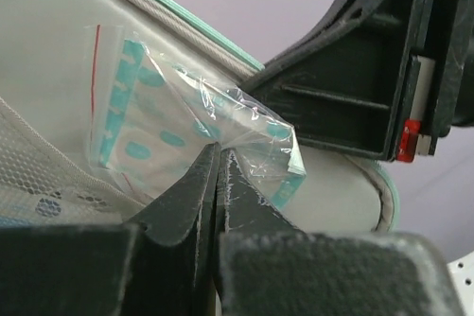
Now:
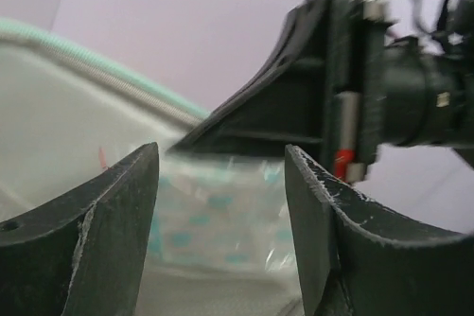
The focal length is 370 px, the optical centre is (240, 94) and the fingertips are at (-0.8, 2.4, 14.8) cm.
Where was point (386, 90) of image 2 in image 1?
[465, 59]
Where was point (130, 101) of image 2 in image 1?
[178, 41]
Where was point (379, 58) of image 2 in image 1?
[468, 21]
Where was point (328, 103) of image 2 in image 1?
[403, 66]
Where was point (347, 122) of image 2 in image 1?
[419, 90]
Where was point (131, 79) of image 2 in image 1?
[181, 15]
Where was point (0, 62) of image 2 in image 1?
out of view
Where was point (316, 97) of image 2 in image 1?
[385, 60]
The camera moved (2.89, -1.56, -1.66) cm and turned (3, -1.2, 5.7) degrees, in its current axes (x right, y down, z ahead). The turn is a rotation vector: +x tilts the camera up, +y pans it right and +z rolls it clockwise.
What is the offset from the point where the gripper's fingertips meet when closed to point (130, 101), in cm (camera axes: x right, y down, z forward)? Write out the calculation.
In image 1: (178, 41)
Lens distortion: small
Without the rotation = (178, 41) rotated by (-3, 1.2, -5.7) degrees = (182, 67)
Parallax in x = 182 - 130 = 52 px
Pixels from centre = 182 - 240 = -58 px
Depth = (focal length * move right - pixels from centre * move ahead) / parallax = (370 * 2.89 - (-58) * (-1.66)) / 52 = (1069.3 - 96.28) / 52 = 973.02 / 52 = 18.7 cm
Right of the camera = (x - centre x) * depth / focal length = (130 - 240) * 18.7 / 370 = -5.6 cm
Down from the camera = (y - centre y) * depth / focal length = (101 - 94) * 18.7 / 370 = 0.4 cm
Offset = (right, down, depth) - fingertips = (-5.6, 0.4, 18.7) - (-0.8, 2.4, 14.8) = (-4.8, -2.0, 3.9) cm
Between the fingers? no
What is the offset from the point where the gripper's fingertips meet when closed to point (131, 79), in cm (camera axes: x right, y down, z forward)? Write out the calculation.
In image 1: (181, 15)
Lens distortion: small
Without the rotation = (181, 15) rotated by (-3, 1.2, -5.7) degrees = (183, 41)
Parallax in x = 183 - 131 = 52 px
Pixels from centre = 183 - 240 = -57 px
Depth = (focal length * move right - pixels from centre * move ahead) / parallax = (370 * 2.89 - (-57) * (-1.66)) / 52 = (1069.3 - 94.62) / 52 = 974.68 / 52 = 18.7 cm
Right of the camera = (x - centre x) * depth / focal length = (131 - 240) * 18.7 / 370 = -5.5 cm
Down from the camera = (y - centre y) * depth / focal length = (79 - 94) * 18.7 / 370 = -0.8 cm
Offset = (right, down, depth) - fingertips = (-5.5, -0.8, 18.7) - (-0.8, 2.4, 14.8) = (-4.7, -3.2, 3.9) cm
Between the fingers? no
